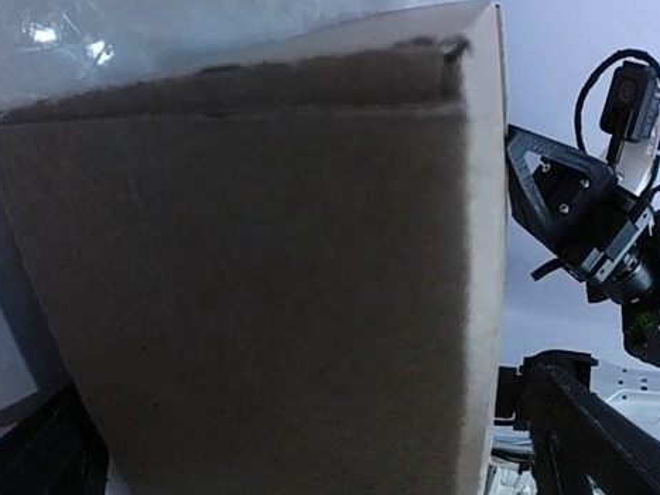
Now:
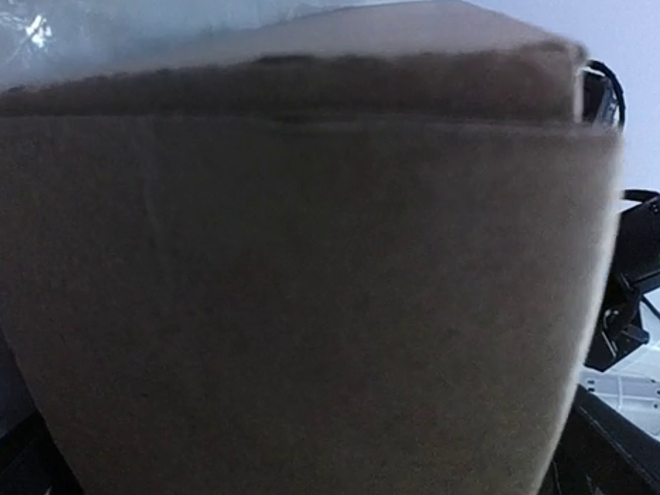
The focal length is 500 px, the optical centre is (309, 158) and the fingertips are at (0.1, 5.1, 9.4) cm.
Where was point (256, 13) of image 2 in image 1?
[302, 28]
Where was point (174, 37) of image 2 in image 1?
[222, 54]
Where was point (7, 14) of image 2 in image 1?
[74, 42]
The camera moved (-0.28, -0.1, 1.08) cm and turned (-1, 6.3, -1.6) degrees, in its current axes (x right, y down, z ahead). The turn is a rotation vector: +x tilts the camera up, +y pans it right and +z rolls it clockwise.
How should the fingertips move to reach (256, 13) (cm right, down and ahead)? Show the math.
Same point in image 1: (302, 28)
Lens distortion: small
With the camera's turn undone = (302, 28) rotated by (1, -6.3, 1.6) degrees = (250, 17)
Parallax in x = 250 - 256 = -6 px, too small to triangulate
Depth by eye ≈ 17.0 cm
Right of the camera ≈ -1.9 cm
Down from the camera ≈ -5.1 cm
Offset = (right, down, depth) - fingertips = (-1.9, -5.1, 17.0) - (0.1, 5.1, 9.4) = (-2.0, -10.2, 7.6) cm
Between the fingers? no
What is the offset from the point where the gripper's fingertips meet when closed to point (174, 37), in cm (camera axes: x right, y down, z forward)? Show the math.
Same point in image 1: (222, 54)
Lens distortion: small
With the camera's turn undone = (222, 54) rotated by (1, -6.3, 1.6) degrees = (167, 39)
Parallax in x = 167 - 174 = -7 px, too small to triangulate
Depth by eye ≈ 12.7 cm
Right of the camera ≈ -3.6 cm
Down from the camera ≈ -3.2 cm
Offset = (right, down, depth) - fingertips = (-3.6, -3.2, 12.7) - (0.1, 5.1, 9.4) = (-3.7, -8.3, 3.3) cm
Between the fingers? no
